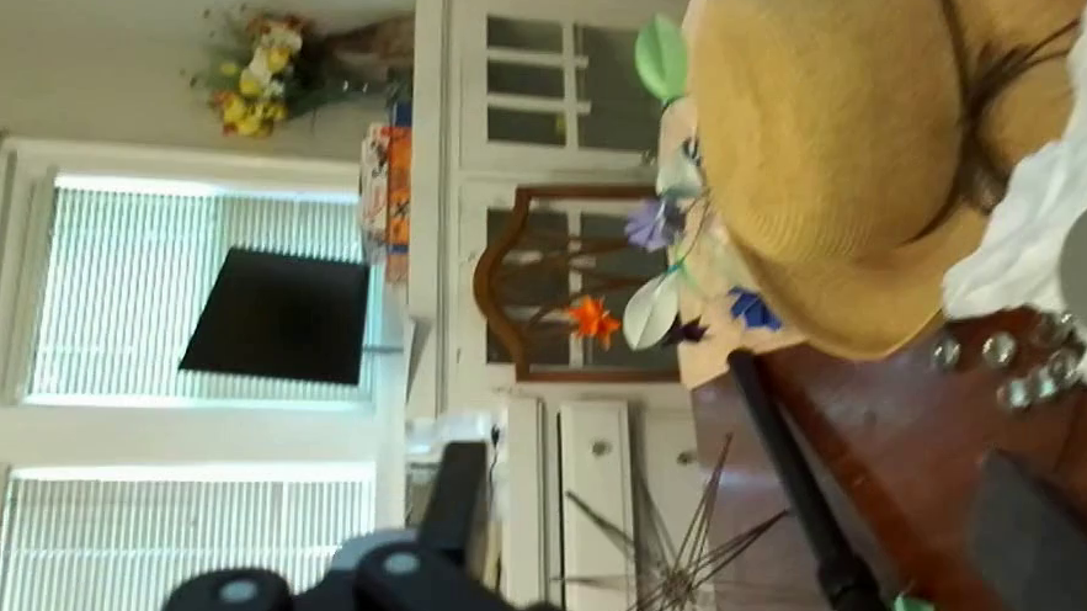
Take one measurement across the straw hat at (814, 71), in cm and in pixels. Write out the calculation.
Actual span ≈ 14.9 cm
Edge pixels: (701, 17), (960, 141)
Apparent span = √((960 - 701)² + (141 - 17)²) = 287 px
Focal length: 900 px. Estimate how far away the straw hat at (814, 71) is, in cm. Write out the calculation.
Depth = focal length × actual span / apparent span = 900 × 14.9 / 287 = 46.7 cm
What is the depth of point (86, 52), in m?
2.381
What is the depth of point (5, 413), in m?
2.099
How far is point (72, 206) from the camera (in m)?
2.330
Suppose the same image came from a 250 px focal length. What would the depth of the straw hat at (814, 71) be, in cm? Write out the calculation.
Depth = focal length × actual span / apparent span = 250 × 14.9 / 287 = 13.0 cm
